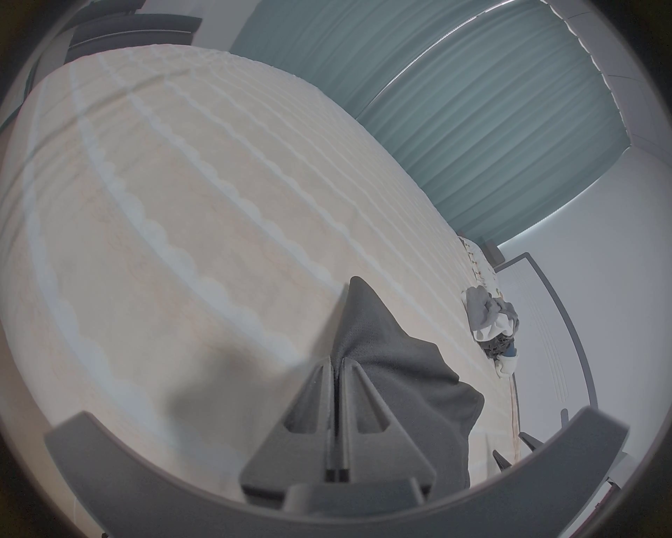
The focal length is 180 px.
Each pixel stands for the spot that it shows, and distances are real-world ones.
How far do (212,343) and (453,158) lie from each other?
5.666 feet

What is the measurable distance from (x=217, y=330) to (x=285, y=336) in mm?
45

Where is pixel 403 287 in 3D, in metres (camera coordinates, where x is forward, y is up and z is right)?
(0.256, -0.026, 0.100)

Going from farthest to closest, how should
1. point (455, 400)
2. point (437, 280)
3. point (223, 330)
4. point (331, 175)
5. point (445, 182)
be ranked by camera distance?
point (445, 182)
point (437, 280)
point (331, 175)
point (455, 400)
point (223, 330)

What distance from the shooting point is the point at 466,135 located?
39.25 inches

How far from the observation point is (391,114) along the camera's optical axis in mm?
1108

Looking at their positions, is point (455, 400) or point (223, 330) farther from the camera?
point (455, 400)

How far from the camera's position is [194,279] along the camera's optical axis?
9.5cm

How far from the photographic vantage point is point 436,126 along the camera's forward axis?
1050 mm

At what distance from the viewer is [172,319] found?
7.7 centimetres

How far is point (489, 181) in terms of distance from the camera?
1.130 m

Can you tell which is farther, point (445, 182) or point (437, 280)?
point (445, 182)

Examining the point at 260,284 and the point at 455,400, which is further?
the point at 455,400

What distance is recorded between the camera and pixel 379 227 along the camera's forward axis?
300 millimetres

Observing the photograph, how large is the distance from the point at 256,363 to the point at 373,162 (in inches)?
24.75

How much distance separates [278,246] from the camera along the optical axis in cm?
15.0

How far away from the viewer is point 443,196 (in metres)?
1.362

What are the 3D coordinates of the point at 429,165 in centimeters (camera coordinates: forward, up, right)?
(125.6, 84.3, 76.4)

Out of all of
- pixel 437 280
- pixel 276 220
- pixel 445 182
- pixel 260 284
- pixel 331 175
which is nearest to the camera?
pixel 260 284

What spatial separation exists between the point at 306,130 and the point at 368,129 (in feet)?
4.239

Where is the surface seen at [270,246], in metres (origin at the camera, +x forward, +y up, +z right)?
(0.144, 0.019, -0.053)

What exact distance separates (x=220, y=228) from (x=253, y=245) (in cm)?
2.8

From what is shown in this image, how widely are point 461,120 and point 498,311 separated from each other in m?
1.419
